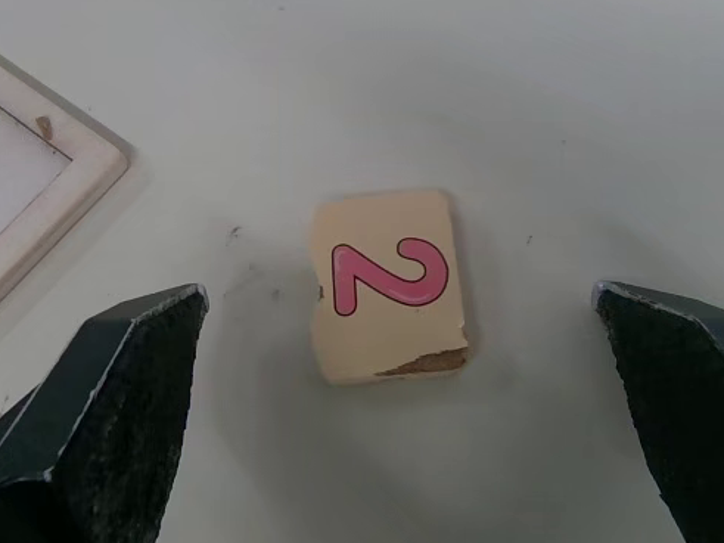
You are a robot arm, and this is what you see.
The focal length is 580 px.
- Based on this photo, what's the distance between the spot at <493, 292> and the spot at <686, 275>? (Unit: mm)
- It comes to 35 mm.
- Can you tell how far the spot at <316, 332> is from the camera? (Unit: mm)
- The spot at <316, 332> sits about 105 mm away.
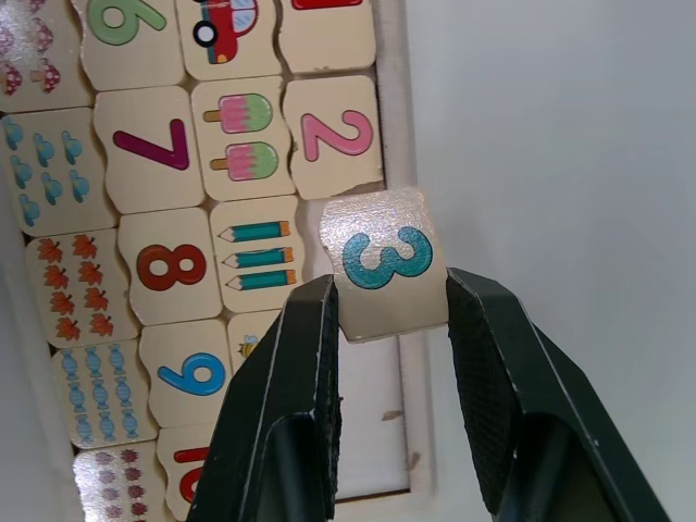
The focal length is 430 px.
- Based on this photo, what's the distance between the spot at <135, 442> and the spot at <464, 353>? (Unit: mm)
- It comes to 120 mm.
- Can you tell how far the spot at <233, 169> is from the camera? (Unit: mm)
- The spot at <233, 169> sits about 130 mm away.
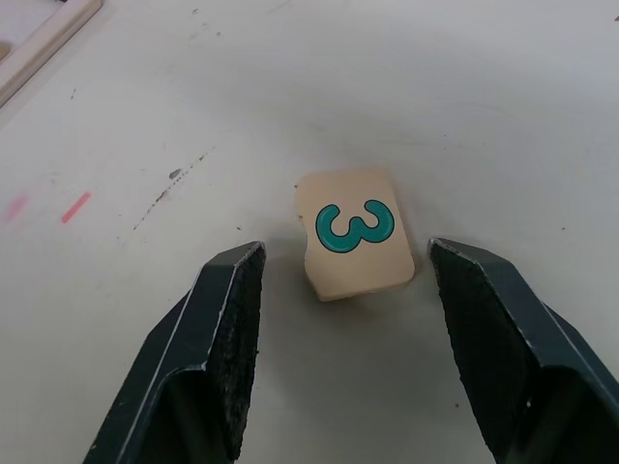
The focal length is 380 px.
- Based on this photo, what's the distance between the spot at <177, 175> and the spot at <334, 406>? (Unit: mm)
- It comes to 81 mm.
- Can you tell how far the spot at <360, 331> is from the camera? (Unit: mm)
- The spot at <360, 331> sits about 94 mm away.
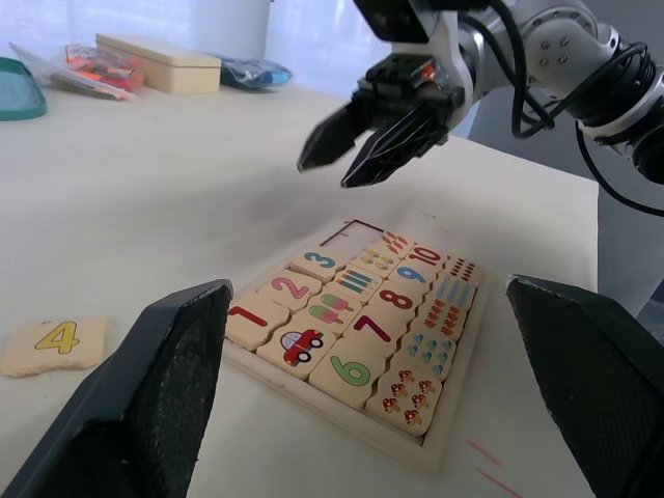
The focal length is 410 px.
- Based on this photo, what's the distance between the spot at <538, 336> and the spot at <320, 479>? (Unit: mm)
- It comes to 102 mm.
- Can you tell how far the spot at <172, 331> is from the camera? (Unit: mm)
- The spot at <172, 331> sits about 68 mm away.
